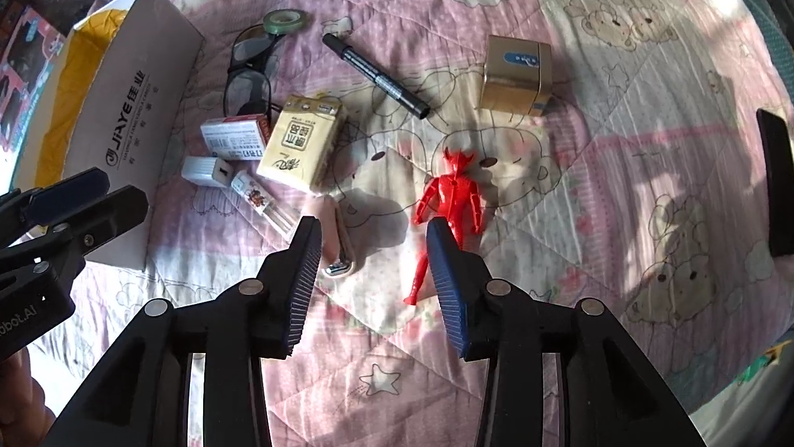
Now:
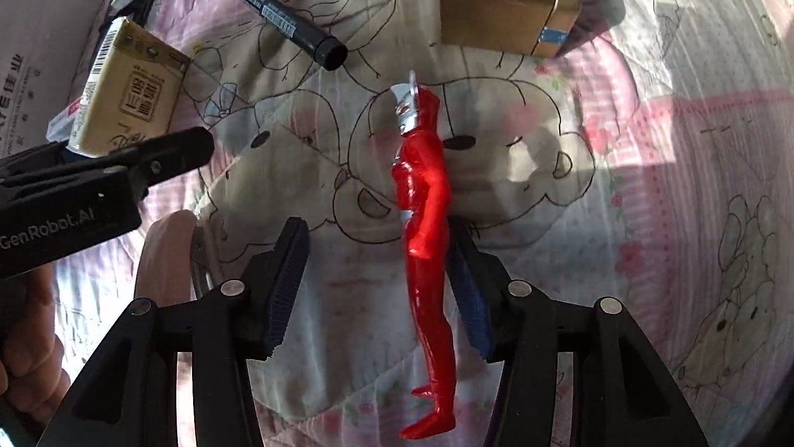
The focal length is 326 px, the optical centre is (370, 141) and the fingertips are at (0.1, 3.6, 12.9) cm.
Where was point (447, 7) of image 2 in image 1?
[486, 91]
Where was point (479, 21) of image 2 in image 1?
[501, 98]
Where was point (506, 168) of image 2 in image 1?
[512, 174]
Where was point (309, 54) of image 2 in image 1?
[408, 109]
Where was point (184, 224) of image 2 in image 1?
[330, 203]
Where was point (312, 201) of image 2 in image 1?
[409, 191]
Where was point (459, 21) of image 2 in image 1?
[491, 98]
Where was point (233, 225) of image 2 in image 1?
[360, 204]
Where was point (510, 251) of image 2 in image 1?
[515, 217]
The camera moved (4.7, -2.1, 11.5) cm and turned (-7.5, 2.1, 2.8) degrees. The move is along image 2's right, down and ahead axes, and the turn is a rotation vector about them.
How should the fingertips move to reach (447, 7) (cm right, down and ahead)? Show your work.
Match in image 1: (486, 91)
Lens distortion: too large to triangulate
Depth by eye ≈ 11.2 cm
Right of the camera ≈ 2.9 cm
Down from the camera ≈ -5.0 cm
Offset = (right, down, depth) - fingertips = (2.9, -5.0, 11.2) - (0.1, 3.6, 12.9) = (2.8, -8.6, -1.7) cm
Would the fingertips close on that exact spot? no
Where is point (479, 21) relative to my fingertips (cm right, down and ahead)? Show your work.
Match in image 1: (501, 98)
Lens distortion: too large to triangulate
Depth by eye ≈ 11.5 cm
Right of the camera ≈ 4.2 cm
Down from the camera ≈ -4.6 cm
Offset = (right, down, depth) - fingertips = (4.2, -4.6, 11.5) - (0.1, 3.6, 12.9) = (4.1, -8.2, -1.4) cm
Would the fingertips close on that exact spot? no
